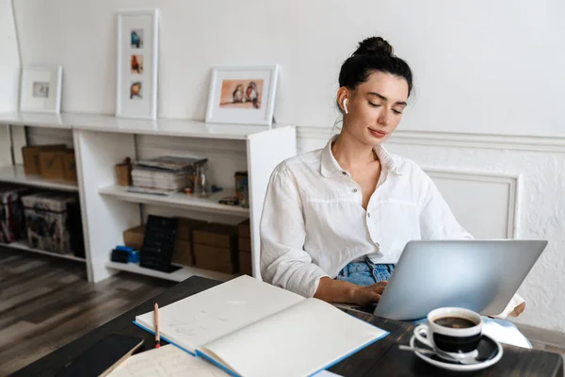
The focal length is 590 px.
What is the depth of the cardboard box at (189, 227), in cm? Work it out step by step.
Edge pixels: (177, 222), (206, 222)
Real span ≈ 17.8 cm
Apparent span = 206 − 177 = 29 px
Depth = focal length × real span ÷ apparent span = 590 × 17.8 ÷ 29 = 362.1 cm
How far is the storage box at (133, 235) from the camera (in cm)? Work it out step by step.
Edge pixels: (140, 224), (140, 250)
Real span ≈ 16.6 cm
Apparent span = 250 − 224 = 26 px
Depth = focal length × real span ÷ apparent span = 590 × 16.6 ÷ 26 = 376.7 cm
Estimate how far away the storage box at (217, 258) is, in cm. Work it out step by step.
Edge pixels: (193, 255), (237, 262)
Real span ≈ 25.3 cm
Apparent span = √((237 − 193)² + (262 − 255)²) = 45 px
Depth = focal length × real span ÷ apparent span = 590 × 25.3 ÷ 45 = 331.7 cm
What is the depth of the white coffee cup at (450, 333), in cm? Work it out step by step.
Edge pixels: (426, 329), (482, 329)
Real span ≈ 10.2 cm
Apparent span = 482 − 426 = 56 px
Depth = focal length × real span ÷ apparent span = 590 × 10.2 ÷ 56 = 107.5 cm
